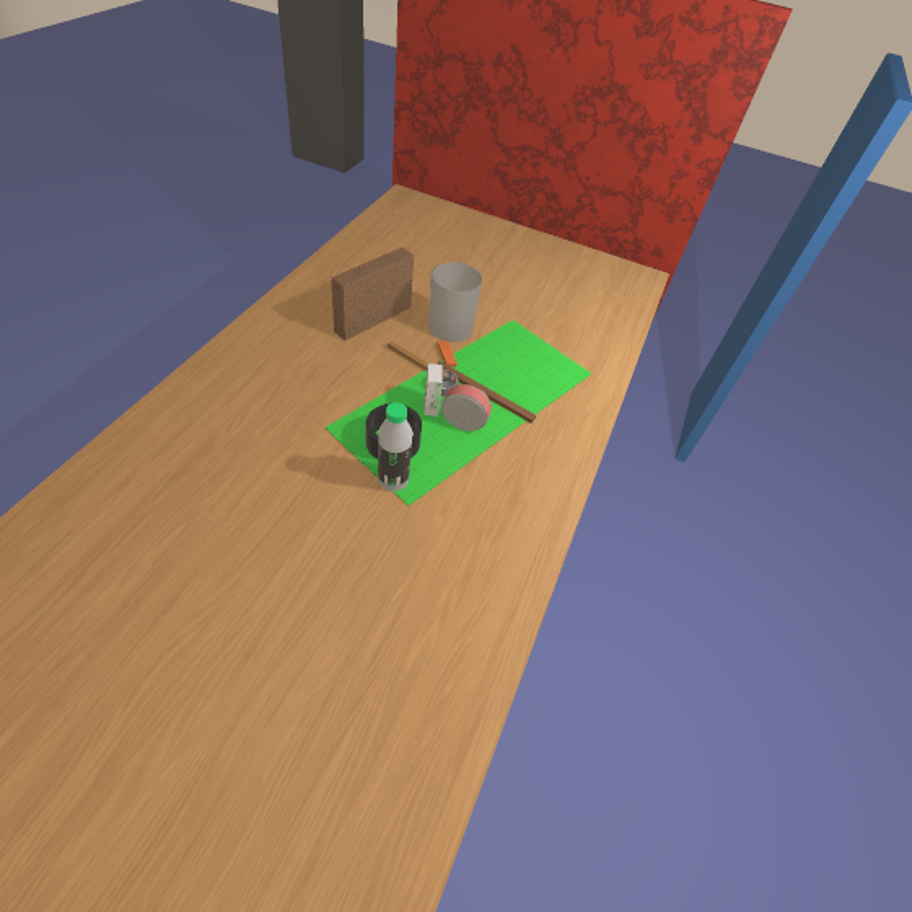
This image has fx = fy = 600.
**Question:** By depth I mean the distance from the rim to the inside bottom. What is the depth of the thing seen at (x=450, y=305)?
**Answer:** 11.8 cm

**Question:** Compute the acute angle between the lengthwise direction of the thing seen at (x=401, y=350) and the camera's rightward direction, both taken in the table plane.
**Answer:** 37°

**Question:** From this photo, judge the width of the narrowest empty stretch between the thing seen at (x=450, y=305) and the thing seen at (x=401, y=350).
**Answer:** 8.5 cm

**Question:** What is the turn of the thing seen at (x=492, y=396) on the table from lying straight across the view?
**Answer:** 35°

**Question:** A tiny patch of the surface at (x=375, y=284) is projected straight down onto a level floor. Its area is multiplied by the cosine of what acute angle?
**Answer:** 90°

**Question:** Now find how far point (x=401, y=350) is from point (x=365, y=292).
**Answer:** 13.1 cm

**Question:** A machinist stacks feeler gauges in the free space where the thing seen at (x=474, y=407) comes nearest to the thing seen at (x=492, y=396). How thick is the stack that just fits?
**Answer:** 6.1 cm

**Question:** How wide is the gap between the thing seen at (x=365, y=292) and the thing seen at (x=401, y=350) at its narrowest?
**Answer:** 6.7 cm

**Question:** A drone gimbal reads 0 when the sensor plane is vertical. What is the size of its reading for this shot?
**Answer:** 50°

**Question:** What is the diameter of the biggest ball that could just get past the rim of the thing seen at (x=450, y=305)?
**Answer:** 9.6 cm

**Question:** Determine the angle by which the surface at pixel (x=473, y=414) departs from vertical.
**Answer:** 1°

